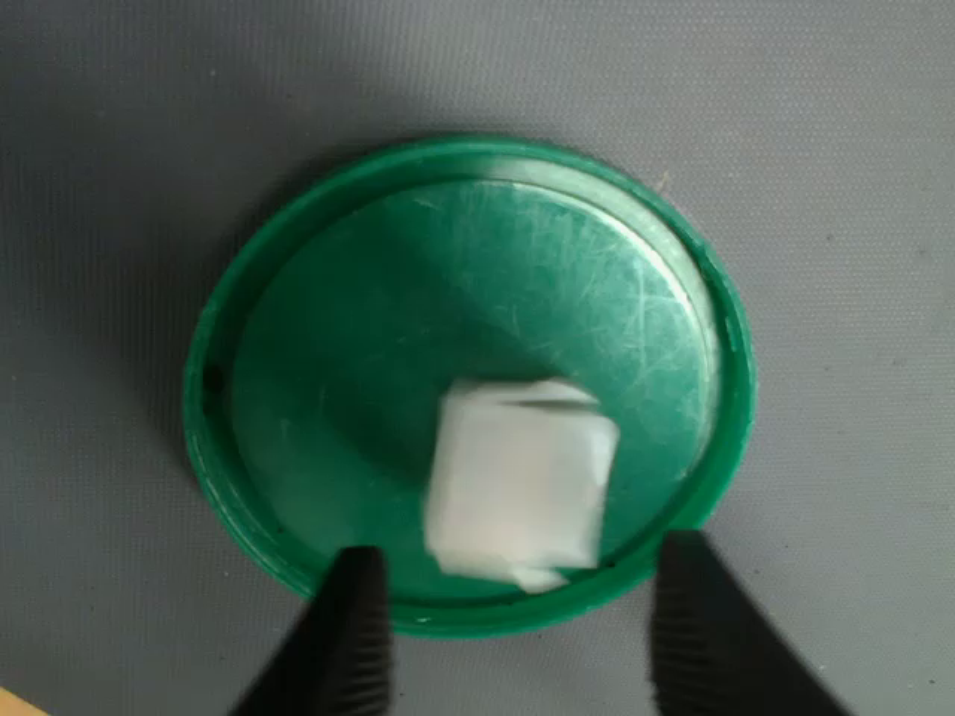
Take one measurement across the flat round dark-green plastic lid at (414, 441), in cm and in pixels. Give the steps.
Actual size ≈ 8.8 cm
Opposite edges: (277, 579), (658, 198)
Apparent size = √((658 - 277)² + (579 - 198)²) = 539 px
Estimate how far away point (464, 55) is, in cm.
12.1
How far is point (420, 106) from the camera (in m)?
0.124
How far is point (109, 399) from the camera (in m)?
0.140
